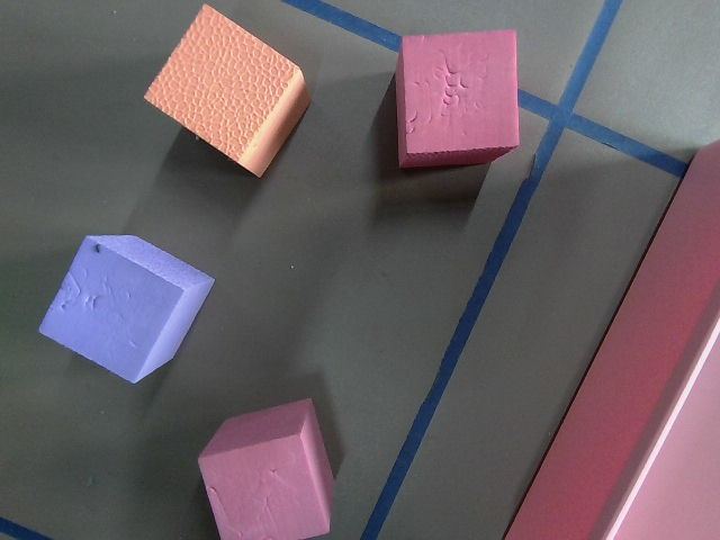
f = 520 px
[request] i need the depth for the spot at (96, 358)
Report lengths in centimeters. A rough figure will do.
[reply] 28
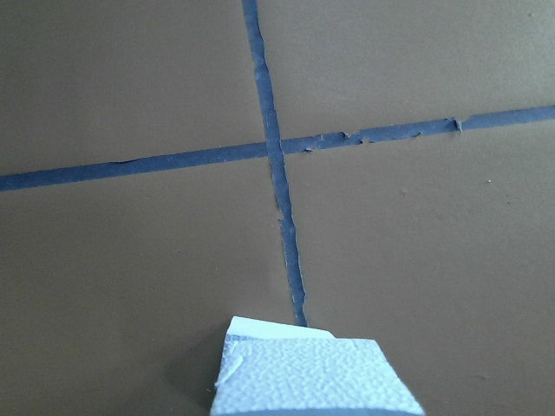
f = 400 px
[request] i need the depth for the spot at (81, 387)
Report lengths in centimeters. A rough figure will do.
[reply] 23
